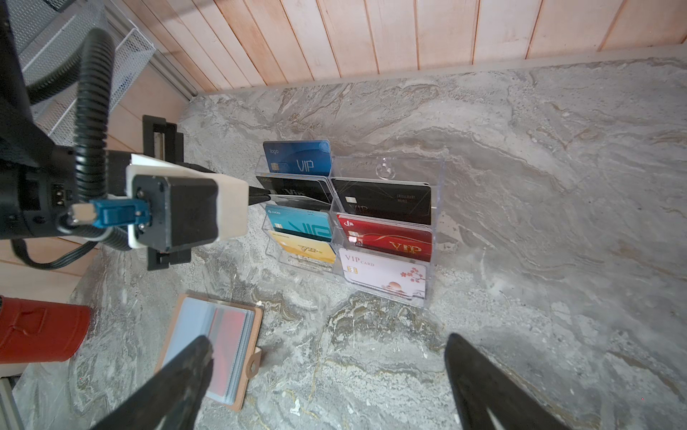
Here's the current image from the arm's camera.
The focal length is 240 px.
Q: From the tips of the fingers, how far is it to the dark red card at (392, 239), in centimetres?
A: approx 15.0 centimetres
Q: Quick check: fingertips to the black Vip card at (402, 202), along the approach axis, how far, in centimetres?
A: Approximately 13.4 centimetres.
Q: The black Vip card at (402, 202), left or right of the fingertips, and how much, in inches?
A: Looks like 2.7 inches right.
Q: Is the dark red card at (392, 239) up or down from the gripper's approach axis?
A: Move down.
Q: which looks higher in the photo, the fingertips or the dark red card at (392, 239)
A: In the photo, the dark red card at (392, 239) appears higher than the fingertips.
